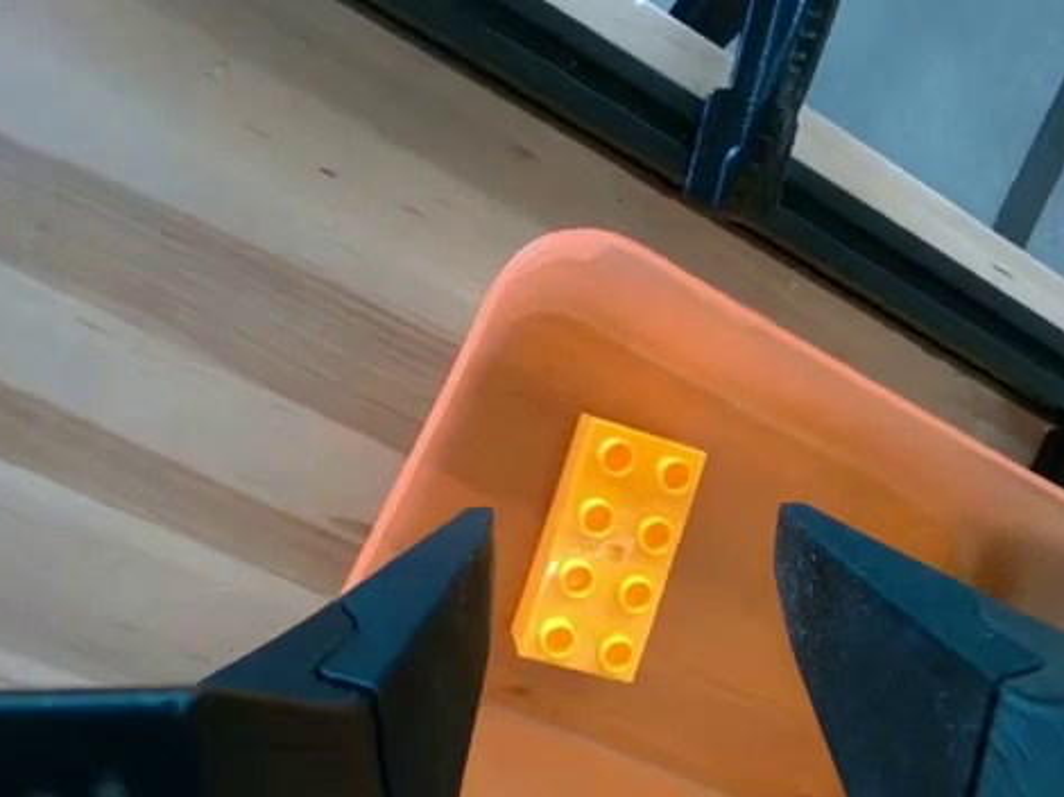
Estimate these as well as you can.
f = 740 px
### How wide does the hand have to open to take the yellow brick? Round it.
around 3 centimeters

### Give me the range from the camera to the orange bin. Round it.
around 21 centimeters

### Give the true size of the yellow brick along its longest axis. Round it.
around 6 centimeters

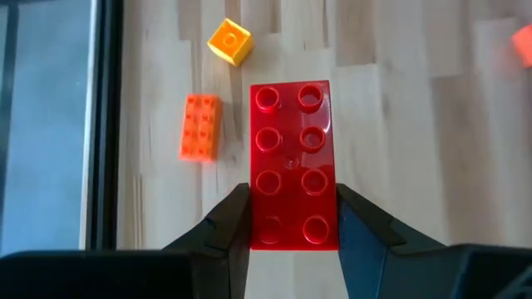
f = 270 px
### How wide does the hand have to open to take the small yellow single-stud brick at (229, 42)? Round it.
around 4 centimeters

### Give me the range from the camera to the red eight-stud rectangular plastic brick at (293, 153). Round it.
around 10 centimeters

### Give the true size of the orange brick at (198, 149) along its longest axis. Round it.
around 6 centimeters

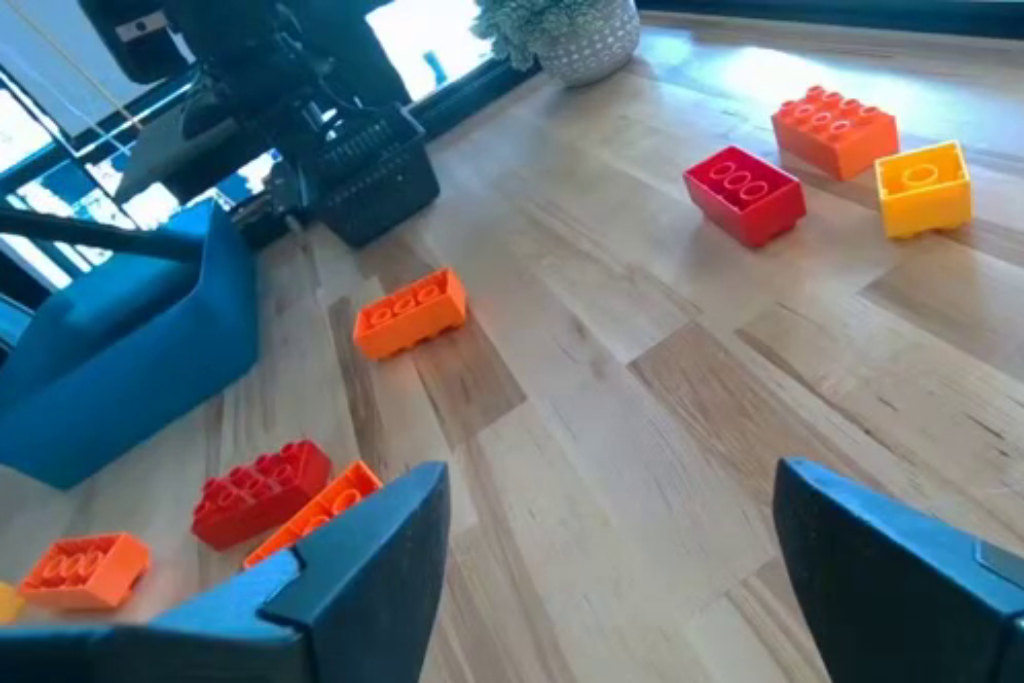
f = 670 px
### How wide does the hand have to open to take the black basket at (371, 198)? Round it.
around 10 centimeters

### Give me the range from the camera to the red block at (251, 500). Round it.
around 31 centimeters

